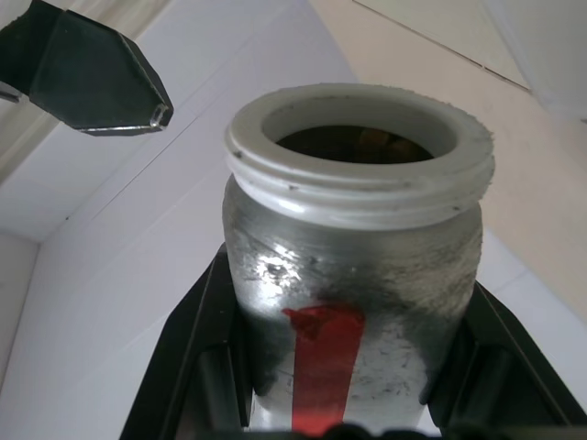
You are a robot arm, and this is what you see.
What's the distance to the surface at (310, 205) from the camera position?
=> 0.051 metres
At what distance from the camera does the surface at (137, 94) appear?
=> 0.111 metres
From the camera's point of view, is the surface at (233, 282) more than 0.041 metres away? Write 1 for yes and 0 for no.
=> 1
